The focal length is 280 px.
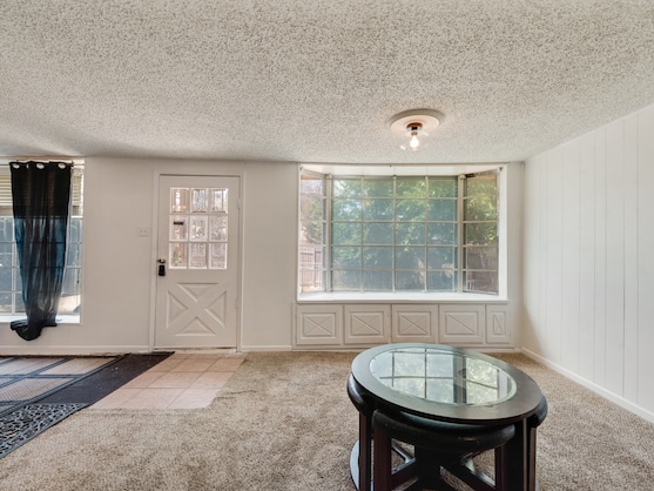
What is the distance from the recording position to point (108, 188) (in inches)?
128

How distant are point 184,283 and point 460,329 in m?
3.24

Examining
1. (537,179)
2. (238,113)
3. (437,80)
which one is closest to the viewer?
(437,80)

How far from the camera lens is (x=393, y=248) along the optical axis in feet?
12.0

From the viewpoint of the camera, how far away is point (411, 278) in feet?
12.0

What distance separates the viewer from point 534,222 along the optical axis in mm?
2975

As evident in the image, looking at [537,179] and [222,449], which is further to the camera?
[537,179]

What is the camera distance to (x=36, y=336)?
10.3 ft

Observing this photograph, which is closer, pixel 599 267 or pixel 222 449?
pixel 222 449

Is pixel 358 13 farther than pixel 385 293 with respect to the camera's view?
No

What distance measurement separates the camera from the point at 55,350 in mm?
3183

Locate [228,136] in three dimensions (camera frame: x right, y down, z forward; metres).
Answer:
(-0.90, -1.00, 2.59)

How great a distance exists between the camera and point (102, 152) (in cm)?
308

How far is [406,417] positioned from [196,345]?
2.79m

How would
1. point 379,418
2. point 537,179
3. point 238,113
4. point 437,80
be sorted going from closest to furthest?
point 379,418
point 437,80
point 238,113
point 537,179

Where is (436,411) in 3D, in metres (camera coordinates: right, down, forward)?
(0.45, 0.69, 1.14)

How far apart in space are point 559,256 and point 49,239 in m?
5.36

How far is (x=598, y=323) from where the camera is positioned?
2253 mm

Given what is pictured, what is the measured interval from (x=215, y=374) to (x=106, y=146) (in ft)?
8.31

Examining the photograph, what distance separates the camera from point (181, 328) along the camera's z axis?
128 inches

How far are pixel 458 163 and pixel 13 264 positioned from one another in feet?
17.3

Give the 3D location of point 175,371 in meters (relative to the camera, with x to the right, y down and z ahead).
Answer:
(-1.45, 1.22, 2.74)

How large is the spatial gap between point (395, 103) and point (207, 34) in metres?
1.19
